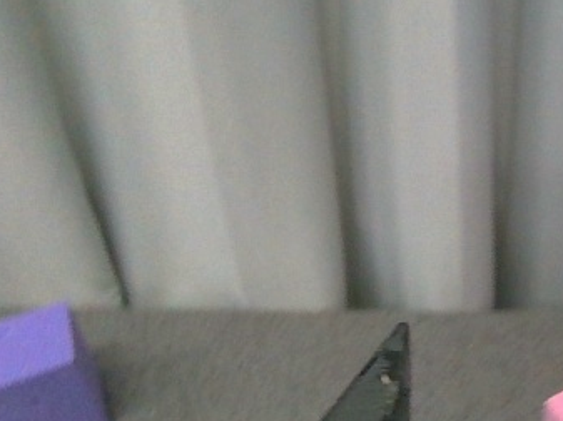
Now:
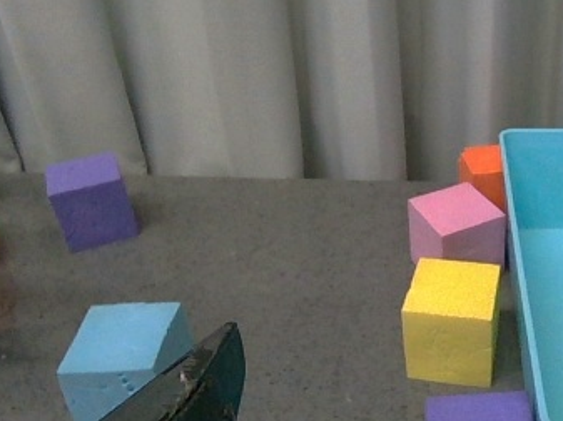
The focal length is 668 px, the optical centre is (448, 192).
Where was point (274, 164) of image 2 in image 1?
[306, 287]
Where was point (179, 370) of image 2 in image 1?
on the gripper
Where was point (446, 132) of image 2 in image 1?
[552, 237]
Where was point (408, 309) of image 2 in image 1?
out of view
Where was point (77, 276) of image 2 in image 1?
out of view
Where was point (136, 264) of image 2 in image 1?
out of view
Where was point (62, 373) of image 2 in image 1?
out of view
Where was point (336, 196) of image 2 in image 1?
hidden
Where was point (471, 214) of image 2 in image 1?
out of view
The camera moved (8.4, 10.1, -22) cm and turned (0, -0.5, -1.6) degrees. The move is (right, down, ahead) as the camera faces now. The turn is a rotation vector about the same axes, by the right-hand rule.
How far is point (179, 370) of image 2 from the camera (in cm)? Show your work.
Same point in image 1: it moves with the camera, so can't triangulate
Depth: about 8.5 cm
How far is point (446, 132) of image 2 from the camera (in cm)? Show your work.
Same point in image 1: (552, 237)
Lens distortion: small
With the camera's turn undone = (552, 237) rotated by (0, 0.5, 1.6) degrees = (557, 240)
Parallax in x = 557 - 446 = 111 px
Pixels from centre = 557 - 448 = 109 px
Depth = (focal length * move right - pixels from centre * move ahead) / parallax = (668 * 8.4 - 109 * (-22)) / 111 = (5611.2 - (-2398)) / 111 = 8009.2 / 111 = 72.2 cm
